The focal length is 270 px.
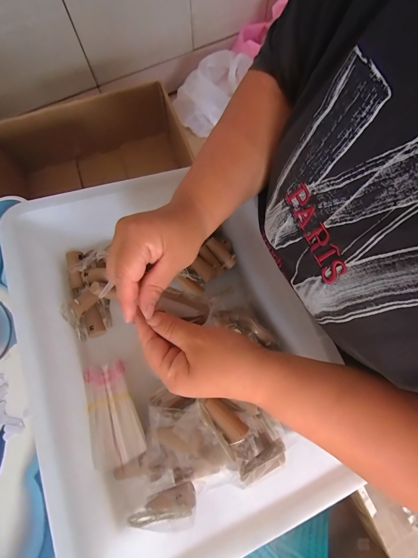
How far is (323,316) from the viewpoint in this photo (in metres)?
0.236

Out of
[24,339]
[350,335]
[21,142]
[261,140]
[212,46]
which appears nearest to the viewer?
[350,335]

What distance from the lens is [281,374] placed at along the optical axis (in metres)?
0.218

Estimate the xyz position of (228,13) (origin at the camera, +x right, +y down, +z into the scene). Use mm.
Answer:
(71, -978, 1015)

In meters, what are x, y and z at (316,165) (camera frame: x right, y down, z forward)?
(0.085, -0.089, 0.217)

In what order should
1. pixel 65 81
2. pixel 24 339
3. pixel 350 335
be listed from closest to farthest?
pixel 350 335 → pixel 24 339 → pixel 65 81

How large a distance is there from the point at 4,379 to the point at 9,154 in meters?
0.541

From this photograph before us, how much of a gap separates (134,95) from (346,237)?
2.110 ft

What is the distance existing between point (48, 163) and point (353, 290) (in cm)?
77.6

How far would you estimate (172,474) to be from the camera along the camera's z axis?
29.2 cm

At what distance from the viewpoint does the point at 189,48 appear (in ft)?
3.523

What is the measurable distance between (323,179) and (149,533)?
0.343 m

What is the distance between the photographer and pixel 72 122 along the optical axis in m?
0.624

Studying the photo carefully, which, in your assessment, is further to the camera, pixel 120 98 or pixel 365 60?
pixel 120 98

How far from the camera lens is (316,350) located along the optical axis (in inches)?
13.67

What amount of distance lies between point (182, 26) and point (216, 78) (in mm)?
202

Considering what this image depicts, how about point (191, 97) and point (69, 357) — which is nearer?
point (69, 357)

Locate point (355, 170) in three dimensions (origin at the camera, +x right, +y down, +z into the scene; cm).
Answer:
(10.7, -7.9, 20.0)

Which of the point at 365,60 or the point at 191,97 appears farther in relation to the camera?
the point at 191,97

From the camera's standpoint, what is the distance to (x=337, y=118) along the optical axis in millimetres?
196

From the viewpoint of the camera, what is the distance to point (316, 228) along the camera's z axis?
0.737ft

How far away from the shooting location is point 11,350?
1.046 feet

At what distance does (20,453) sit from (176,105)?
1185 mm
